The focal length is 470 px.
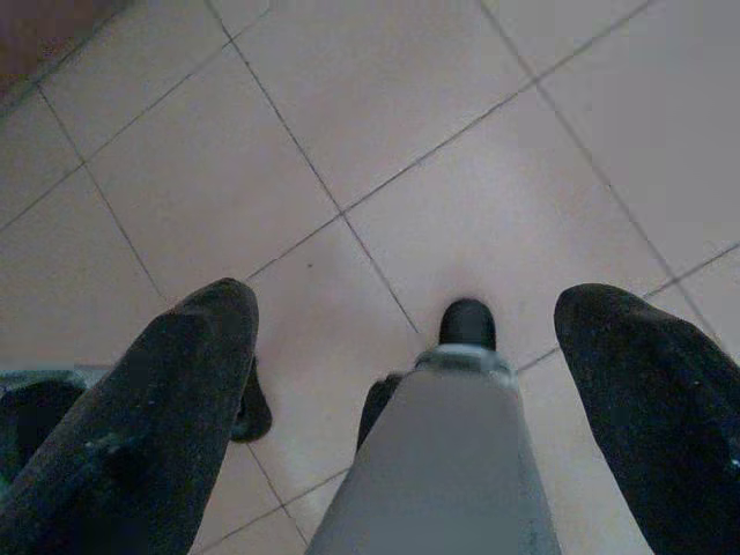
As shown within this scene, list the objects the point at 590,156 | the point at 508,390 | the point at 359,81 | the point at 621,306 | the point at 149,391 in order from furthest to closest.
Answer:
the point at 359,81 > the point at 590,156 > the point at 508,390 > the point at 621,306 > the point at 149,391

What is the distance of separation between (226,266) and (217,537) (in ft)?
1.322

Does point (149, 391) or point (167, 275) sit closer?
point (149, 391)

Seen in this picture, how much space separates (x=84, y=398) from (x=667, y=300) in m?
0.627

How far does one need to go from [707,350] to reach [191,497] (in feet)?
0.260

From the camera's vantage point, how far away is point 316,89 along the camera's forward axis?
25.46 inches

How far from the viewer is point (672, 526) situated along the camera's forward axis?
6.6 cm

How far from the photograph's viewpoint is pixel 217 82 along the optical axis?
0.679 metres

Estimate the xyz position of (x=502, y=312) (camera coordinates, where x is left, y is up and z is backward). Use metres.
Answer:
(-0.170, -0.052, -0.593)

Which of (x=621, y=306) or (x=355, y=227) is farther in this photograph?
(x=355, y=227)

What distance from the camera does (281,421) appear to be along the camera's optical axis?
0.666 m

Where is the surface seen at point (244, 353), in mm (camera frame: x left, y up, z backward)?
(25, -16, -93)

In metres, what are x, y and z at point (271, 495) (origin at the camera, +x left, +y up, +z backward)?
(0.141, -0.323, -0.669)

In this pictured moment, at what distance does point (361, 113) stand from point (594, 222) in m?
0.333

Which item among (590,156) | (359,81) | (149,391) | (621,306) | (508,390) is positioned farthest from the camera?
(359,81)

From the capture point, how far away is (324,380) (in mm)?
652

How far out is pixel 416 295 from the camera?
618mm

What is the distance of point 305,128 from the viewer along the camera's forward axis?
65.1cm

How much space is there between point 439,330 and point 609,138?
317 mm

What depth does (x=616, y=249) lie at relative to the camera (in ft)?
1.850

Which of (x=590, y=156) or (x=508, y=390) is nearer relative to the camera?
(x=508, y=390)

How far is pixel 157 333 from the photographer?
7.1 centimetres

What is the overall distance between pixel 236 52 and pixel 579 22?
18.26 inches
